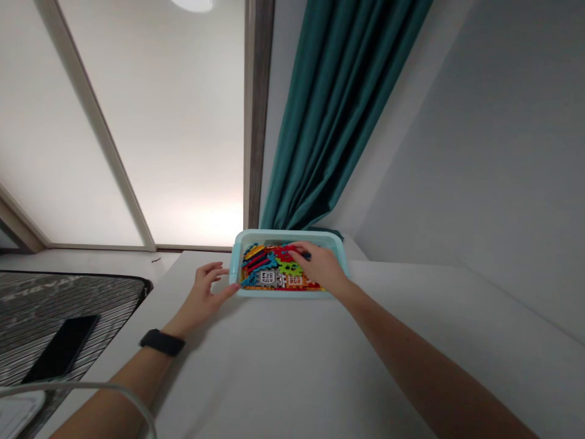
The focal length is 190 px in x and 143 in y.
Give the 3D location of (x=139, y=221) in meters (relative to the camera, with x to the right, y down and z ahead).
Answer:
(-1.117, 0.017, 1.261)

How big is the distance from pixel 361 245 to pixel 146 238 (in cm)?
159.9

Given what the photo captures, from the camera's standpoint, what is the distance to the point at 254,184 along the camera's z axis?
1038mm

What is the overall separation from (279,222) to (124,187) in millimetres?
998

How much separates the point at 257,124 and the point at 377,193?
79.4cm

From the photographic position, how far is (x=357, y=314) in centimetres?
30.8

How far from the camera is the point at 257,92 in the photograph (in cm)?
75.7

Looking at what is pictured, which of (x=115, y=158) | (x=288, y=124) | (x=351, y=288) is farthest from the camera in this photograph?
(x=115, y=158)

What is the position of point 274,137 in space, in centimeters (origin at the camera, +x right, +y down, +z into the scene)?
(-8.9, -51.2, 89.1)

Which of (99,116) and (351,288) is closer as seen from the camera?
(351,288)

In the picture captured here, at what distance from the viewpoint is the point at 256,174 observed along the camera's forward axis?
1.00 metres

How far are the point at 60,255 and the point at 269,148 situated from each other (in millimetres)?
2026

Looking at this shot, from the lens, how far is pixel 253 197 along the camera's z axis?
1.09 meters

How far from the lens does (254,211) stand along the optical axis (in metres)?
1.17

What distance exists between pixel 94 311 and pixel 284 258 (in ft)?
2.08

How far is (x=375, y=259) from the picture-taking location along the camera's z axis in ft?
4.14

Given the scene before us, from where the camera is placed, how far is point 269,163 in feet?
3.19

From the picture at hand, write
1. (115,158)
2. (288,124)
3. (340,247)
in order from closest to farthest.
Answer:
(340,247), (288,124), (115,158)

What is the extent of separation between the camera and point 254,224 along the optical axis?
123.6 centimetres

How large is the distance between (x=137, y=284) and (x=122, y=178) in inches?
34.07

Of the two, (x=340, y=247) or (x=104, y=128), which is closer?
(x=340, y=247)

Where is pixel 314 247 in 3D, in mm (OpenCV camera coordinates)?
(39, 69, 365)

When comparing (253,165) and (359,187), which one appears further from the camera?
(359,187)
